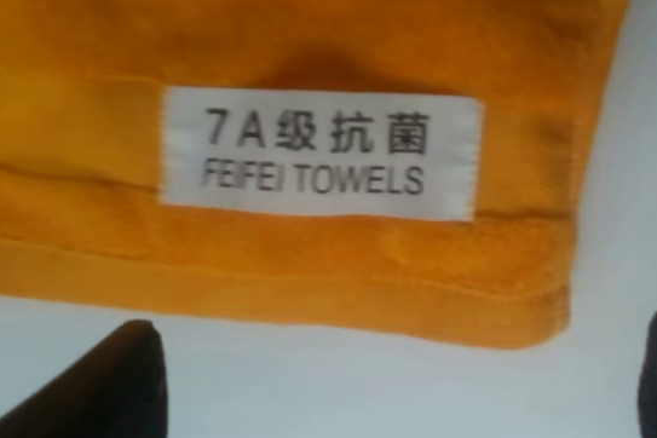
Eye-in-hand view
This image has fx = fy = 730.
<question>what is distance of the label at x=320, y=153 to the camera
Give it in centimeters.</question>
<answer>18</answer>
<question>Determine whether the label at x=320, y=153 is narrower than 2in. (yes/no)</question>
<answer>Yes</answer>
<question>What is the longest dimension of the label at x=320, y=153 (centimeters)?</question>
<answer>8</answer>
